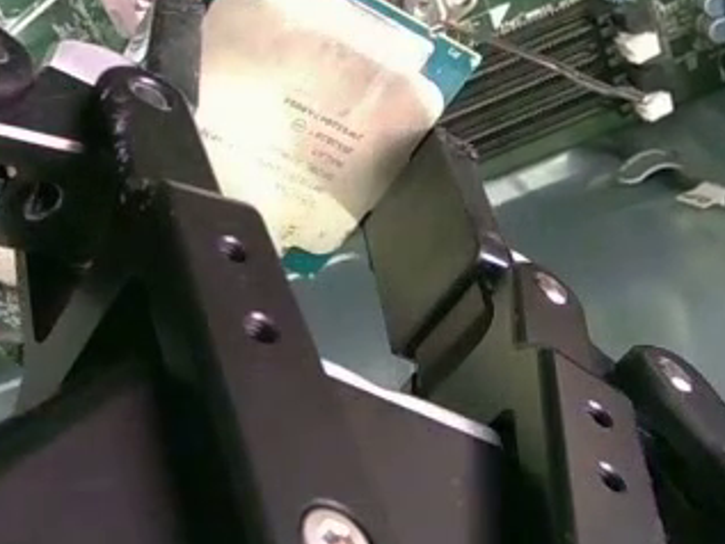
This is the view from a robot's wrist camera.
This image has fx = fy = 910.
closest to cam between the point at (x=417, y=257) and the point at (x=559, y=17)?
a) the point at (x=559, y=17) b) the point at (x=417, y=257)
b

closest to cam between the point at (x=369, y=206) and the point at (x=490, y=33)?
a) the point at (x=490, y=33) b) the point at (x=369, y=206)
b

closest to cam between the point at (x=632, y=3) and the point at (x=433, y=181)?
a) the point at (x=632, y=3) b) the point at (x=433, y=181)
b

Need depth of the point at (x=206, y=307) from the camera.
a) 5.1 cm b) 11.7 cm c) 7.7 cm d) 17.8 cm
c

